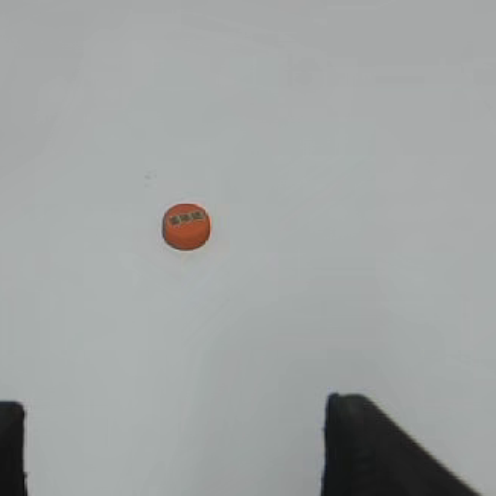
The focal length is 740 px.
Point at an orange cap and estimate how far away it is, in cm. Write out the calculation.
Position in the image: (186, 227)
Edges: (163, 227), (210, 227)
Size in the image = 210 - 163 = 47 px
Physical size ≈ 2.8 cm
Depth = focal length · physical size / size in the image = 740 · 2.8 / 47 = 44.1 cm
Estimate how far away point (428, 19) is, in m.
0.58
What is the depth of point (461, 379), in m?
0.39
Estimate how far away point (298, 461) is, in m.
0.36
